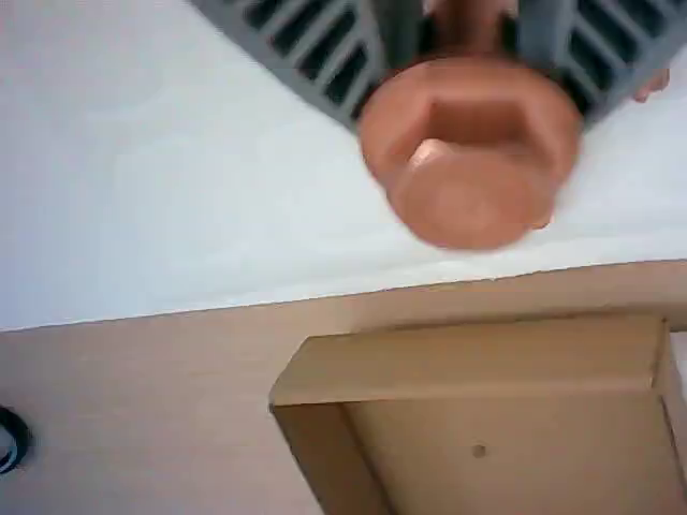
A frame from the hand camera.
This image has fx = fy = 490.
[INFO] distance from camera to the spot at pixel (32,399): 25 centimeters
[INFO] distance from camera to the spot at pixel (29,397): 25 centimeters
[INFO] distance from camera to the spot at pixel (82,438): 25 centimeters
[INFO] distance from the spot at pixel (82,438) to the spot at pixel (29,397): 3 centimeters
